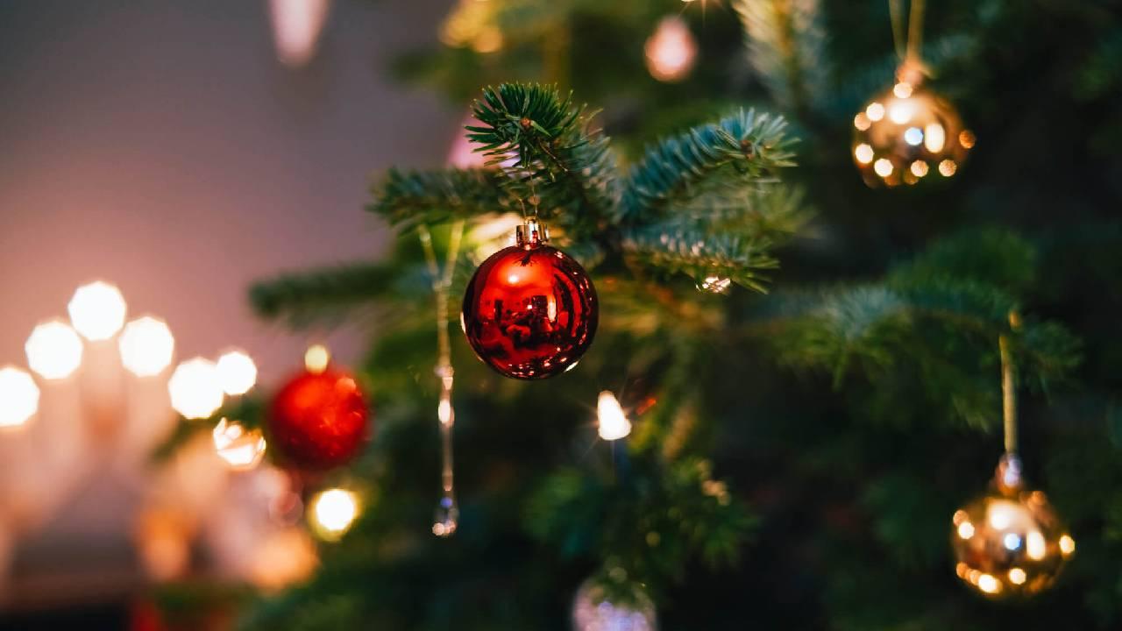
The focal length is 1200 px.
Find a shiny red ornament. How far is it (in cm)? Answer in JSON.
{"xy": [529, 308], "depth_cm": 52.1}
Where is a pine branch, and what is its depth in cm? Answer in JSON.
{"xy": [705, 162], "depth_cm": 54.4}
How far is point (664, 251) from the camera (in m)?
0.568
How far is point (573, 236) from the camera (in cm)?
59.4
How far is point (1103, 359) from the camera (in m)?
0.764
